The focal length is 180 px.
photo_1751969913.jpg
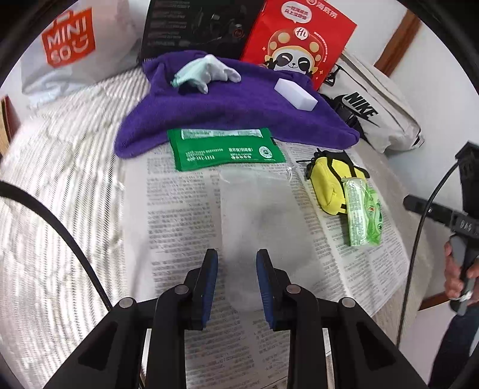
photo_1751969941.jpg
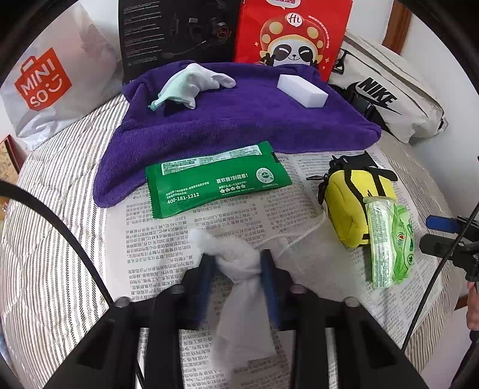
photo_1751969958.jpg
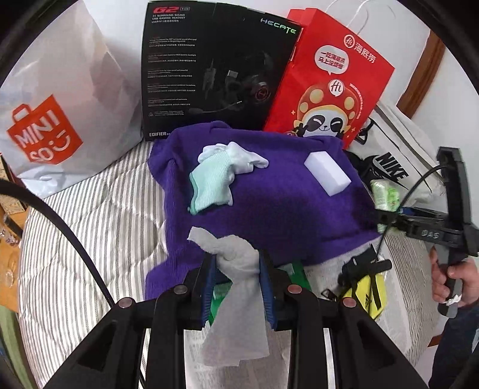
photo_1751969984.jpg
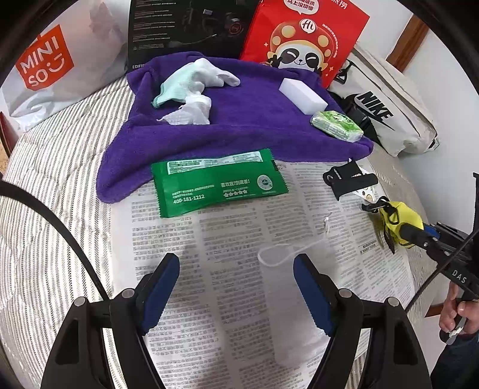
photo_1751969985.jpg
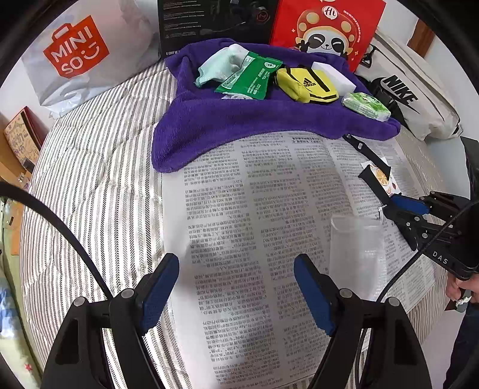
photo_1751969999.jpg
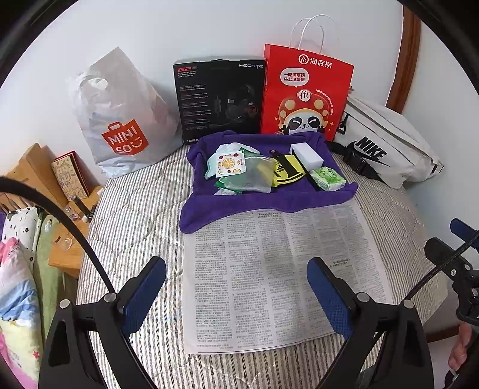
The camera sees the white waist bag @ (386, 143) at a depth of 13.9 in.
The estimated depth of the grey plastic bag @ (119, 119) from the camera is 10.9 in.
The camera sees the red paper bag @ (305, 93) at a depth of 14.7 in.
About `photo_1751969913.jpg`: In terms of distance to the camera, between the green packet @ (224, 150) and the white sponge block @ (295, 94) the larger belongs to the white sponge block.
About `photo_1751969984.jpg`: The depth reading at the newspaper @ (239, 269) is 5.5 in.
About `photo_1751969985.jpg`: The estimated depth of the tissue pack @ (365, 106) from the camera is 7.8 in.
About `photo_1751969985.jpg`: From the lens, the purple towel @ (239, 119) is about 6.6 in away.
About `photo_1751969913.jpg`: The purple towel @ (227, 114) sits 7.2 in from the camera.
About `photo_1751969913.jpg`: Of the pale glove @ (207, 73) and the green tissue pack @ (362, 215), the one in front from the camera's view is the green tissue pack.
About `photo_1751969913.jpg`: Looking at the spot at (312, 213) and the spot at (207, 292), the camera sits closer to the spot at (207, 292).
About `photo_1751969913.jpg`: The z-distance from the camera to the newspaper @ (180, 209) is 5.5 in.
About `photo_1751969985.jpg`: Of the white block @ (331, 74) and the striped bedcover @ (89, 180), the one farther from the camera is the white block.
